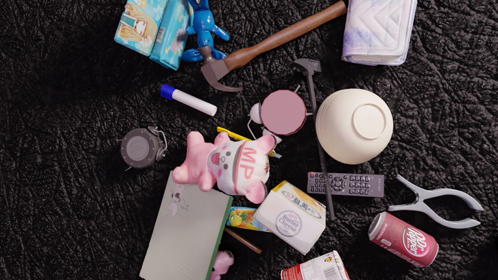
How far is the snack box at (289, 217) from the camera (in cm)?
65.2
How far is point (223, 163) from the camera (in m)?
0.679
